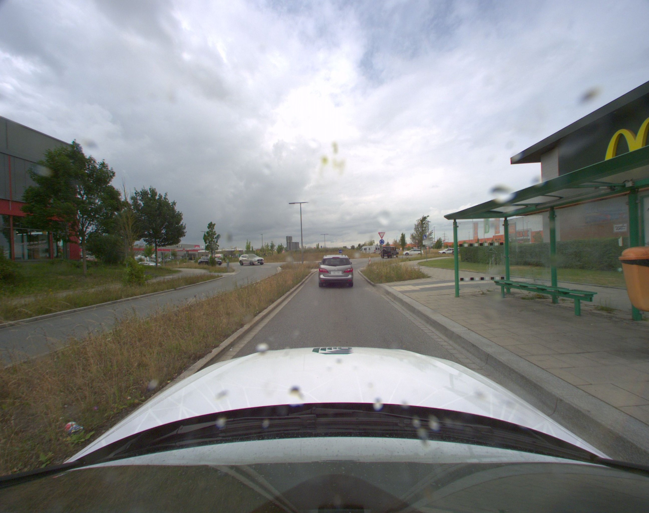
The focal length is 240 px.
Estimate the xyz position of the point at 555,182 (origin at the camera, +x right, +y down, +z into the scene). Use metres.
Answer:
(3.48, -1.10, 3.73)

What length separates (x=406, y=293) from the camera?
27.5ft

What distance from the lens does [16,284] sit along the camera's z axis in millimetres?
13315

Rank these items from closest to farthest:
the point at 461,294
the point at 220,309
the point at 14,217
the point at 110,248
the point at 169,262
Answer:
1. the point at 220,309
2. the point at 461,294
3. the point at 14,217
4. the point at 110,248
5. the point at 169,262

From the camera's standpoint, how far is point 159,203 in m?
24.2

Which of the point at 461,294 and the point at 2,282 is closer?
the point at 461,294

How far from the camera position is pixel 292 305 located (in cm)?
770

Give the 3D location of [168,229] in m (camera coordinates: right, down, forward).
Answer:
(-16.06, -2.52, 24.28)

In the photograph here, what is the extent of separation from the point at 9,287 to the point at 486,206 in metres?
20.9

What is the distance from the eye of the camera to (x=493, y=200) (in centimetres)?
510

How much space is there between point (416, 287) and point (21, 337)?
11.1 meters

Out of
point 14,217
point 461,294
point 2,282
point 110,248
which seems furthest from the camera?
point 110,248

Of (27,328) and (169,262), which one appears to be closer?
(27,328)

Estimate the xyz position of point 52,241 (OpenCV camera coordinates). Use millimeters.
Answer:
(-23729, -1169, 20824)

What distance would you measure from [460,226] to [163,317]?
25.6 feet

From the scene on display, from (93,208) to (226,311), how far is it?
56.3 feet

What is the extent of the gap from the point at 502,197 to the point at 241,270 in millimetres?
26327

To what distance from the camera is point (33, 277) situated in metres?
14.7

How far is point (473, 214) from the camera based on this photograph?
7.02m

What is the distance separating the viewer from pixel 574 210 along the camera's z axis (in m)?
5.16

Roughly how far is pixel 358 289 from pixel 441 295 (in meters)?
4.10

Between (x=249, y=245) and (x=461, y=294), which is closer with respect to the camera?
(x=461, y=294)

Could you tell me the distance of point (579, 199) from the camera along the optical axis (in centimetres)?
500
